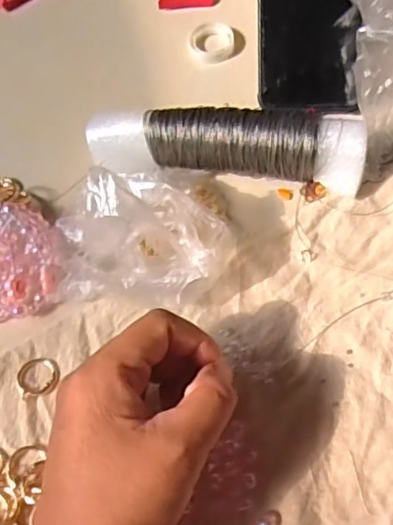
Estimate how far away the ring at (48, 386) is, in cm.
33.2
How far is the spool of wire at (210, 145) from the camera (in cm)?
37.4
